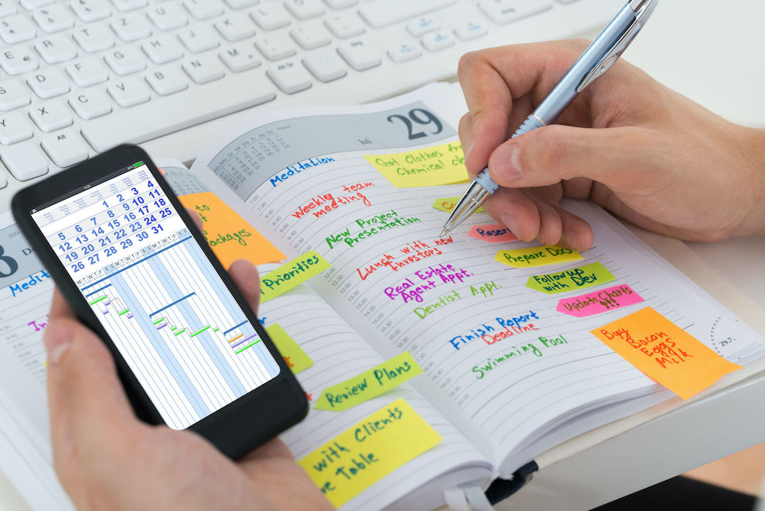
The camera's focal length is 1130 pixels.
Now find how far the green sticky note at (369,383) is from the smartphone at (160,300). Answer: 8.8 cm
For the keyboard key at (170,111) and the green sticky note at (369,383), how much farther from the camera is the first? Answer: 12.7 cm
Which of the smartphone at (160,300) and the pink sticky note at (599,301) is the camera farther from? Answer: The pink sticky note
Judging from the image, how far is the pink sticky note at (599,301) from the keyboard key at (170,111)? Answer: 23.6 cm
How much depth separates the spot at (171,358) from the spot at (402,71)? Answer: 20.0 cm
